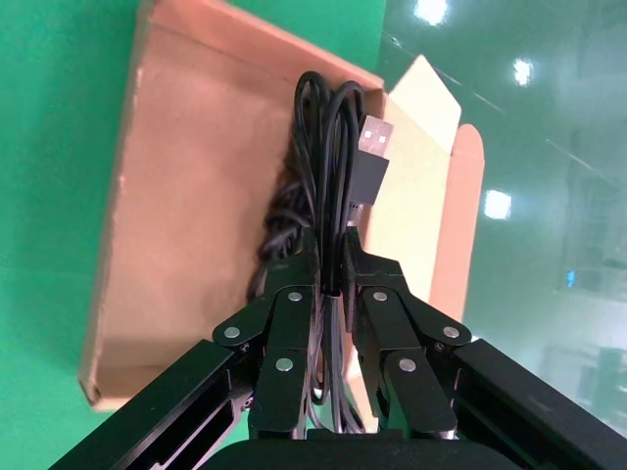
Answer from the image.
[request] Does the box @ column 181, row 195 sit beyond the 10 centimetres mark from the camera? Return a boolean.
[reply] true
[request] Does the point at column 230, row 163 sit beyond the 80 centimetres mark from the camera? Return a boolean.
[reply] false
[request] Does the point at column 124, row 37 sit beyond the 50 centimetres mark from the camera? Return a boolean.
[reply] false
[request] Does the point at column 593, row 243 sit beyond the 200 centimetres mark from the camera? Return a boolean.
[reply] false
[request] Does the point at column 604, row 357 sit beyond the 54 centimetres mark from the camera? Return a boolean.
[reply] true
